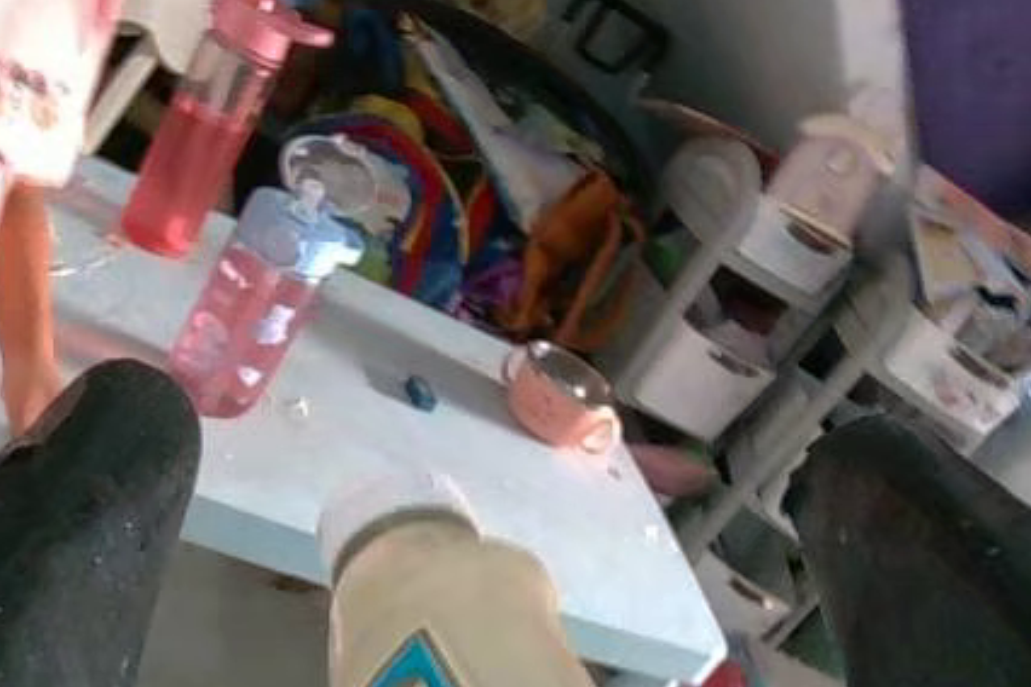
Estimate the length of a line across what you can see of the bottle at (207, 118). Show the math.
Actual span ~ 25.5 cm
Edge pixels: (129, 236), (282, 6)
Span in the image = sqrt((282 - 129)**2 + (236 - 6)**2) = 276 px
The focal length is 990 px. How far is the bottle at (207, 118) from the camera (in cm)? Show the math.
Distance = focal length * actual span / span in the image = 990 * 25.5 / 276 = 91.5 cm
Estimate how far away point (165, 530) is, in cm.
8.9
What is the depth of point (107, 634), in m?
0.07
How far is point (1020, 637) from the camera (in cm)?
7.0
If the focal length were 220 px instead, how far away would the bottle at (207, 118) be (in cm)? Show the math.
Distance = focal length * actual span / span in the image = 220 * 25.5 / 276 = 20.3 cm
